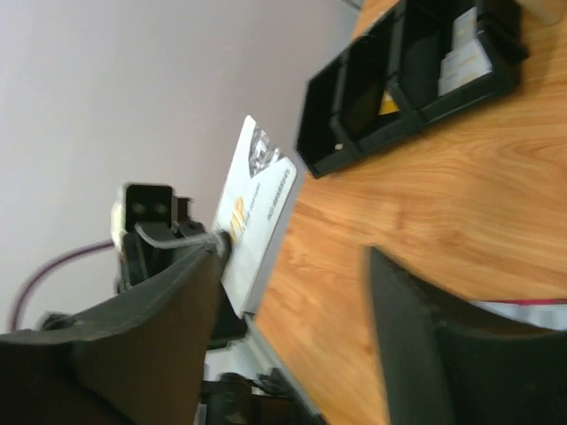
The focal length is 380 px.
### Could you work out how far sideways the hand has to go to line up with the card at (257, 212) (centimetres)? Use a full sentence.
In the left-right direction, the card at (257, 212) is displaced from the claw by 1.0 centimetres left.

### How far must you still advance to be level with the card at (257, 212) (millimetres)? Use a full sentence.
The card at (257, 212) lies ahead of the gripper tips, along the gripper axis, by 31 millimetres.

